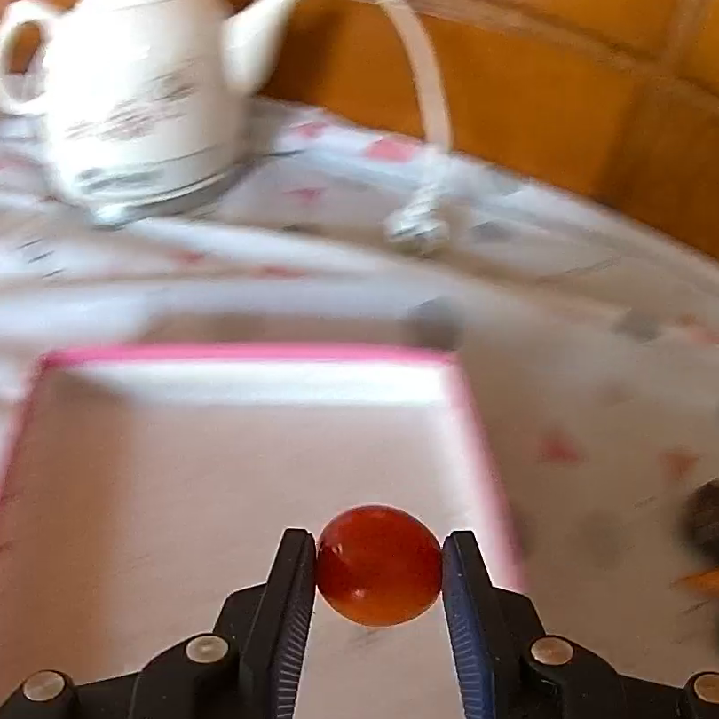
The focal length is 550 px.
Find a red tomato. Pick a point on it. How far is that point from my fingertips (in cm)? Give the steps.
Where the fingertips would meet: at (374, 544), depth ≈ 13.1 cm
Red tomato: at (377, 562), depth ≈ 11.0 cm
Ahead = object depth − fingertip depth = 11.0 − 13.1 = -2.1 cm
Right of the fingertips ≈ 0.1 cm
Down from the fingertips ≈ -0.2 cm
Straight-line distance = √(ahead² + right² + down²) = √((-2.1)² + 0.1² + (-0.2)²) = 2.1 cm
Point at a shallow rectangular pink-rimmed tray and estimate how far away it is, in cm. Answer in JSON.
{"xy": [155, 478], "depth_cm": 21.4}
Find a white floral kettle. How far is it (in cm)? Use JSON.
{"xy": [150, 74], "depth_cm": 26.6}
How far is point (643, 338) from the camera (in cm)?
30.9
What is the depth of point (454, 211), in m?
0.40
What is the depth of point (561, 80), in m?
0.34
